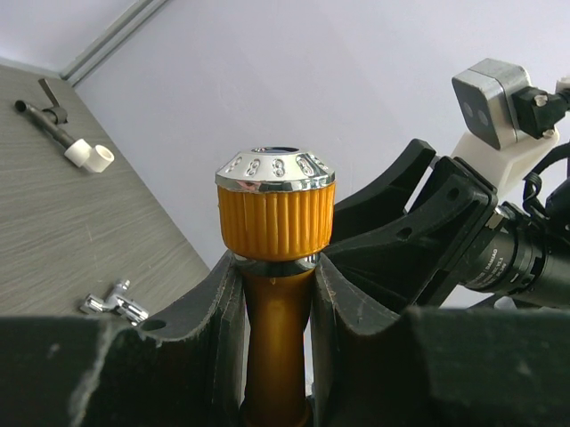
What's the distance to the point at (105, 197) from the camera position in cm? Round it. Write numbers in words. Fifty-nine centimetres
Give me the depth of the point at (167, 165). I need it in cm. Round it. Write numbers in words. Seventy-six centimetres
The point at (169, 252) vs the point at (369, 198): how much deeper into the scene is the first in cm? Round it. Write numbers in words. Forty-two centimetres
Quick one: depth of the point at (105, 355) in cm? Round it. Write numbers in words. Three centimetres
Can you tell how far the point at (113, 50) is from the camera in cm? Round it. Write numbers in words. Seventy-two centimetres
